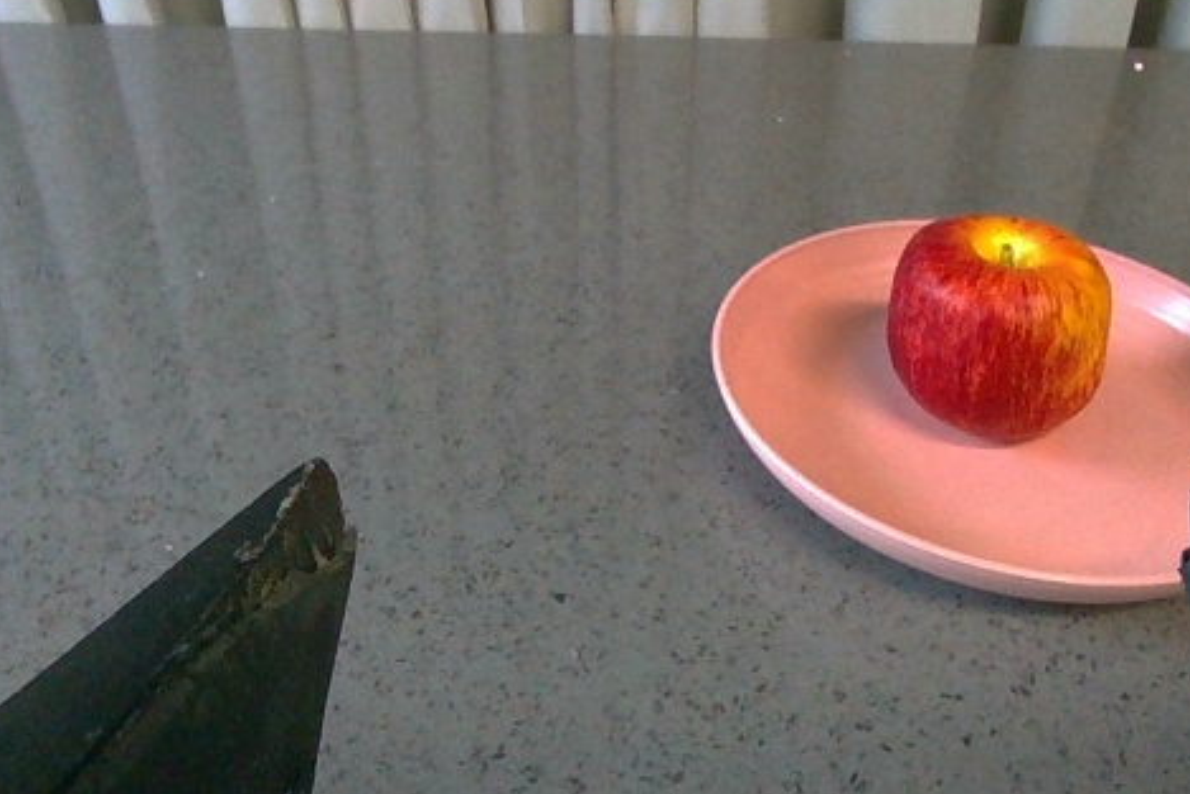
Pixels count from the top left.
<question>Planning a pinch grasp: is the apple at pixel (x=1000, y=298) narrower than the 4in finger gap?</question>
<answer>yes</answer>
